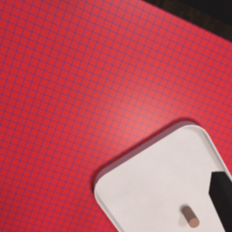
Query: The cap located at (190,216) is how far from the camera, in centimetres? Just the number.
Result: 38.3
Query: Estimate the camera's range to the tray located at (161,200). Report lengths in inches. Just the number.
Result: 15.8
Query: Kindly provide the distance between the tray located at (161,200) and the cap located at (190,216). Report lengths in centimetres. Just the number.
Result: 4.6
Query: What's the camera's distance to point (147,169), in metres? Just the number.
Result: 0.388
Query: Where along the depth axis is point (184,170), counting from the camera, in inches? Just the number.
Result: 15.5
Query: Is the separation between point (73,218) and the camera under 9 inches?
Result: No.
